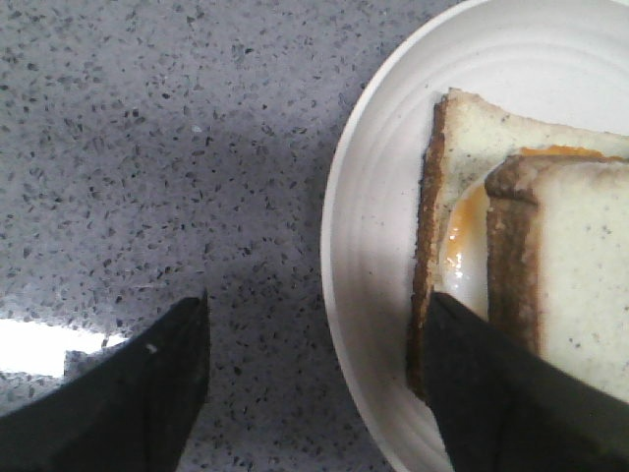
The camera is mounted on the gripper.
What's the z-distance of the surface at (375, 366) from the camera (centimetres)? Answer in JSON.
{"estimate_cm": 16.2}
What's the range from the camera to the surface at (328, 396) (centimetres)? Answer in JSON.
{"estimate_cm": 16.8}
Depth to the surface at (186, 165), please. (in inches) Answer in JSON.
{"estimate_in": 6.6}
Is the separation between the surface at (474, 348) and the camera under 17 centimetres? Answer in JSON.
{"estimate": true}
